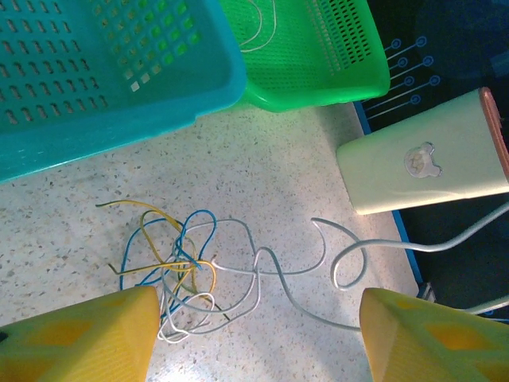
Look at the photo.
Input: Need the vertical delta between the gripper's pointing axis and the teal basket located at 101,75 in end-effector coordinates.
Output: 44 mm up
Input: Do we move right or left to line up with the teal basket located at 101,75?
Output: left
Input: Moving forward 400 mm along where it's aimed, does the hand stay short of the teal basket located at 101,75? True or false?
Output: false
